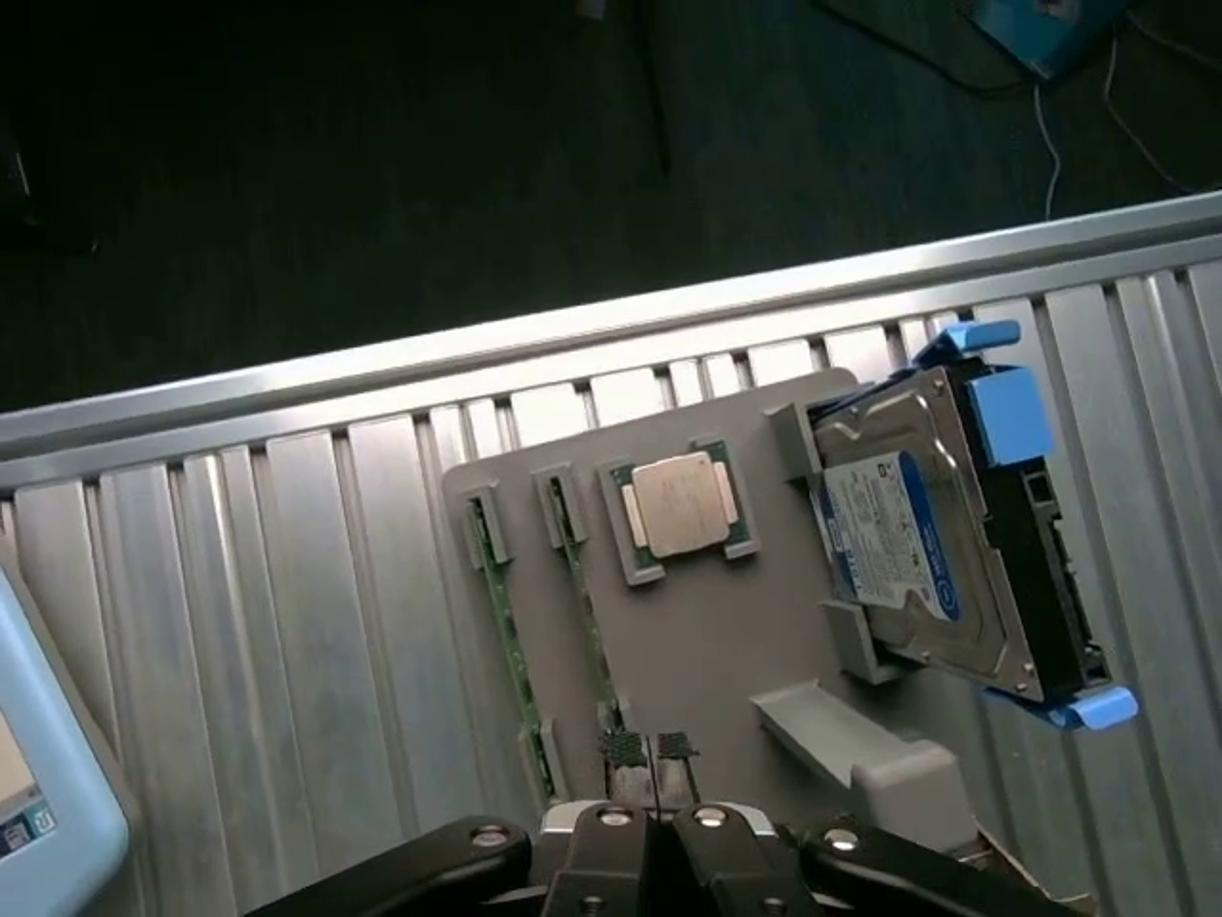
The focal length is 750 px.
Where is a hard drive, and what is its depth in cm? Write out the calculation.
Pixel: (930, 495)
Opposite edges: (907, 373), (983, 682)
Span in pixels = √((983 - 907)² + (682 - 373)²) = 318 px
Physical span ≈ 10.2 cm
Distance from the camera = focal length × physical span / span in pixels = 750 × 10.2 / 318 = 24.1 cm
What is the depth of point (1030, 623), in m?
0.21
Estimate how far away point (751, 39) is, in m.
1.32
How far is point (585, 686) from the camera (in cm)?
34.8
